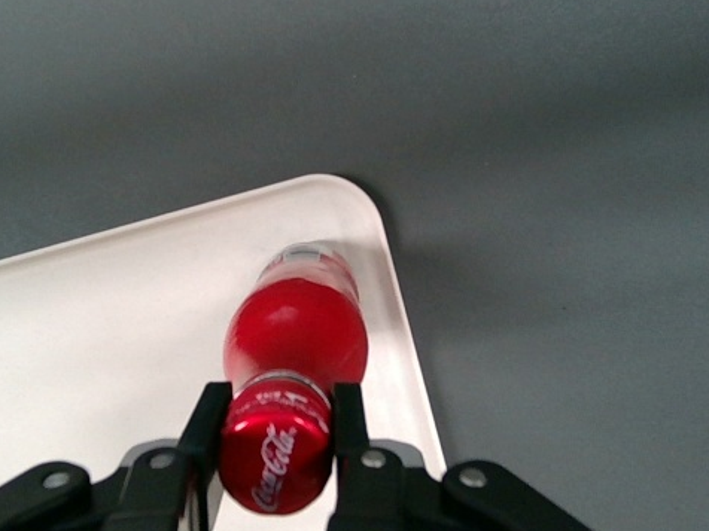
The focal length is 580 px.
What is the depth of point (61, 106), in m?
0.325
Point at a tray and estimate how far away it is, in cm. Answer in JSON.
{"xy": [73, 351], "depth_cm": 33.0}
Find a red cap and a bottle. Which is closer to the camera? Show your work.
Red cap: at (276, 457), depth: about 12.5 cm
Bottle: at (295, 341), depth: about 17.3 cm
Comparison: 12.5 < 17.3
Closer: red cap
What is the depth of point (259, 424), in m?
0.125
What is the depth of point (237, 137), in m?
0.315
